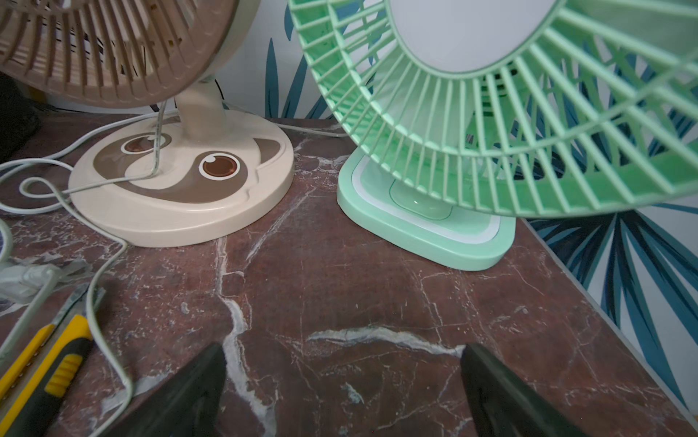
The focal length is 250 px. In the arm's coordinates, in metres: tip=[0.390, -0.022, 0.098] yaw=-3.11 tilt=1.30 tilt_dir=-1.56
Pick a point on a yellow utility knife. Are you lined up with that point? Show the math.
Yellow utility knife: pixel (66, 358)
Spot straight below the gripper: (333, 411)
Gap right in the image ≈ -0.161 m
Gap up in the image ≈ 0.017 m
Image right, in the arm's axes = (cos(yaw), sin(yaw)) = (cos(-3.11), sin(-3.11)) = (-1.000, -0.032)
Image up, in the arm's axes = (-sin(yaw), cos(yaw)) = (0.032, -1.000)
Move = gap right · image right + gap up · image up = -0.161 · (-1.000, -0.032) + 0.017 · (0.032, -1.000) = (0.162, -0.012) m
Goal = tip + move = (0.390, -0.022) + (0.162, -0.012) = (0.552, -0.034) m
Length of the move = √(0.162² + (-0.012)²) = 0.162 m
Lined up (within 0.02 m)? 0.162 ≥ 0.02, so no
